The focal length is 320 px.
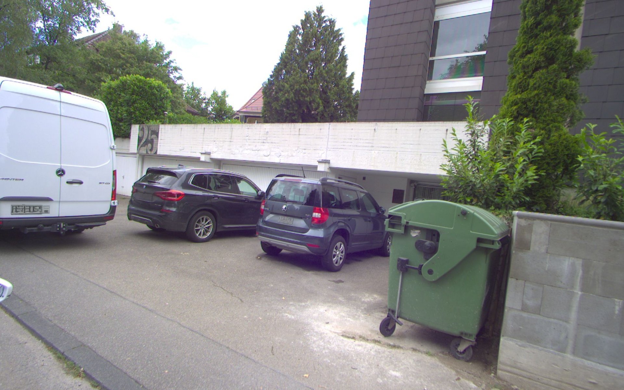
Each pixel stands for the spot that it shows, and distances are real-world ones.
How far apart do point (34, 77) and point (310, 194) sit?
1842cm

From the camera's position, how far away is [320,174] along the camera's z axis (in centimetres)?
1078

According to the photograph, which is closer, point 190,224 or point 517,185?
point 517,185

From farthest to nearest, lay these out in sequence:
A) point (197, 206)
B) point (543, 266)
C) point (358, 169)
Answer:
point (358, 169) > point (197, 206) > point (543, 266)

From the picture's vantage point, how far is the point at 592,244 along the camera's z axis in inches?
98.7

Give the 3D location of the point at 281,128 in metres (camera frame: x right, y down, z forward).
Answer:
(-1.09, -2.46, 10.88)

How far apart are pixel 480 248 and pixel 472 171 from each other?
190 cm

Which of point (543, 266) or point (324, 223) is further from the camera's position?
point (324, 223)

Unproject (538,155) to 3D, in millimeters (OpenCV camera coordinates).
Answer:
(2975, -615, 4239)

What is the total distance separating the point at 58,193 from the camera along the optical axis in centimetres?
527

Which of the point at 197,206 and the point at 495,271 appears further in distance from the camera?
the point at 197,206

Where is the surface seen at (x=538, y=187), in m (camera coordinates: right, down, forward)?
(3.00, -0.21, 4.29)

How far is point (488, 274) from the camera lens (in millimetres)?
2879

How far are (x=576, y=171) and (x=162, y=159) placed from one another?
15.5 metres

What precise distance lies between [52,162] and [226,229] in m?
3.63

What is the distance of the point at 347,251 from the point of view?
20.7 ft

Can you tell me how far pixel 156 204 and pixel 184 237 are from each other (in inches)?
50.6

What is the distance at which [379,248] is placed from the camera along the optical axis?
785 cm

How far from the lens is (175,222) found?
6710mm

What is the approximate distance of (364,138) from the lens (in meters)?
9.30

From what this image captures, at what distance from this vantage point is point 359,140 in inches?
370

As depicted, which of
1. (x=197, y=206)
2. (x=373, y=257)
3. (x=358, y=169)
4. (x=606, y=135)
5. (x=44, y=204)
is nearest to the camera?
(x=606, y=135)

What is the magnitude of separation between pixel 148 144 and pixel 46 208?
10.4 m
